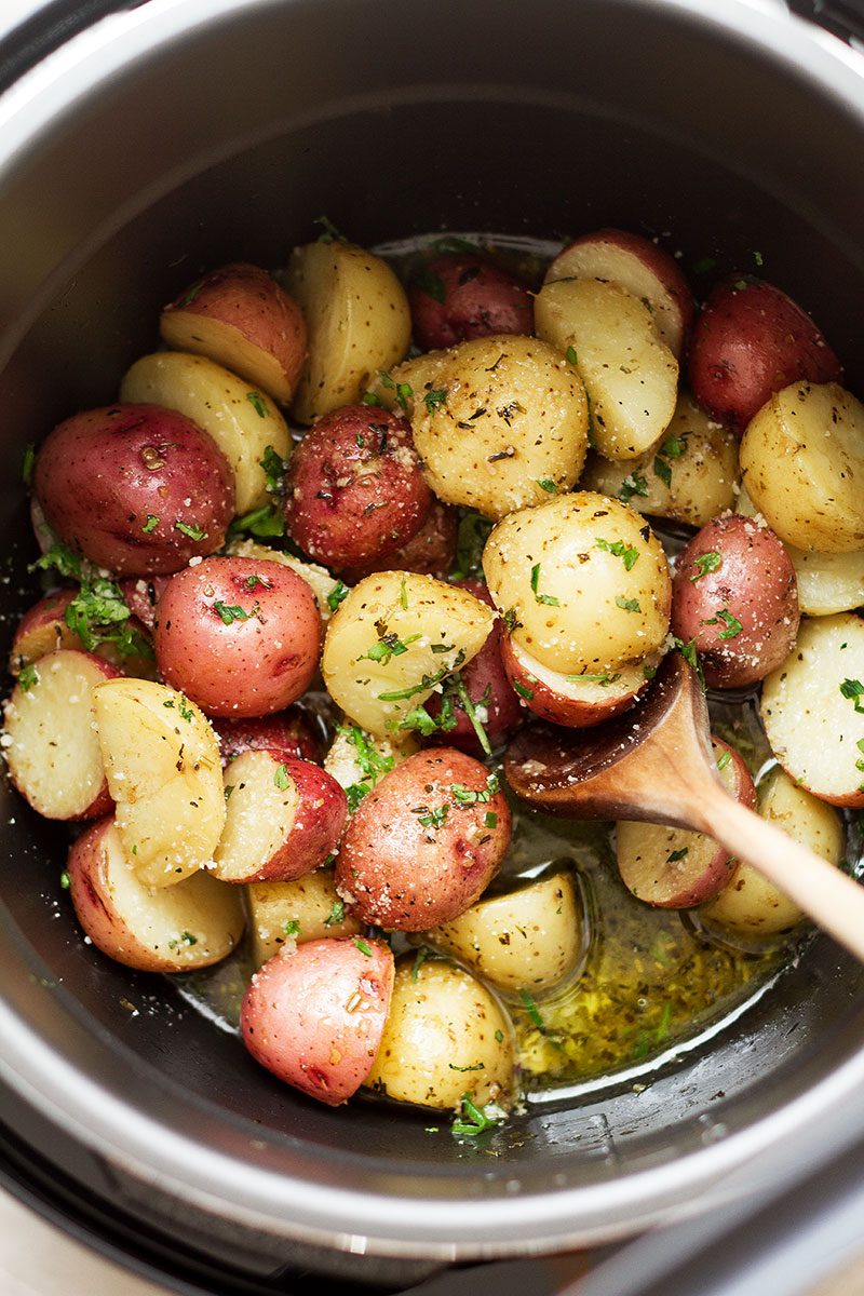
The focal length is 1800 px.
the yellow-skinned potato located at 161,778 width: 2.6 cm.
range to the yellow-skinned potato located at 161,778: 40.6 cm.
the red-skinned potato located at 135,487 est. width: 4.0 cm.
